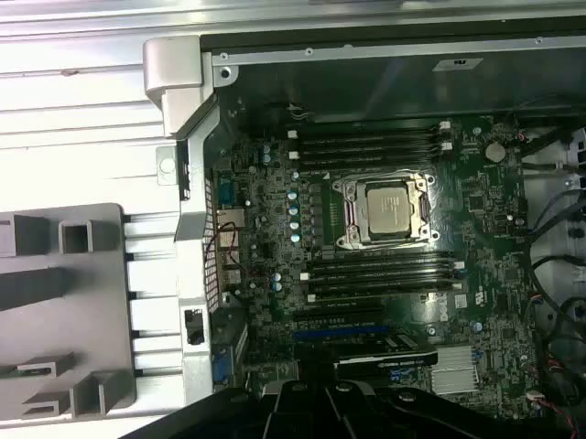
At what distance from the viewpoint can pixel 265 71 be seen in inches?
8.96

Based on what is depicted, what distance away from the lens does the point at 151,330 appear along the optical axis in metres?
0.370

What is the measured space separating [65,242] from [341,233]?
0.842 feet

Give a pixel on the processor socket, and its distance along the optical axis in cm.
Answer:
[385, 208], 35.3 cm

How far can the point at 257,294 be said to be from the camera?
1.164 ft

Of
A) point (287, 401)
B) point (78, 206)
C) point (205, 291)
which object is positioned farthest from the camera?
point (78, 206)

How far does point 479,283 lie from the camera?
359mm

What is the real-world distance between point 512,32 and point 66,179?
0.405 meters

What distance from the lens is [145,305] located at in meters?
0.370

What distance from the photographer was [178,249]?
20.5 cm

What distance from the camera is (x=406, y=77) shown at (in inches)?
10.25

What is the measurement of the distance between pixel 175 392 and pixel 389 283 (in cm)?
24.3

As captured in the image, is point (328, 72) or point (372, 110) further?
point (372, 110)

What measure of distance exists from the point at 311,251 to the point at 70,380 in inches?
10.77

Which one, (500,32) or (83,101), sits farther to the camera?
(83,101)

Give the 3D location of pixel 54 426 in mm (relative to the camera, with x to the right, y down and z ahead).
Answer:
(-240, 205, 364)

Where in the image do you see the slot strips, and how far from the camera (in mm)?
[371, 147], 361 mm

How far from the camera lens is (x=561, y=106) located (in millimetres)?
347

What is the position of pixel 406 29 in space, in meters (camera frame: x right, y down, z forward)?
(0.068, -0.116, 0.213)
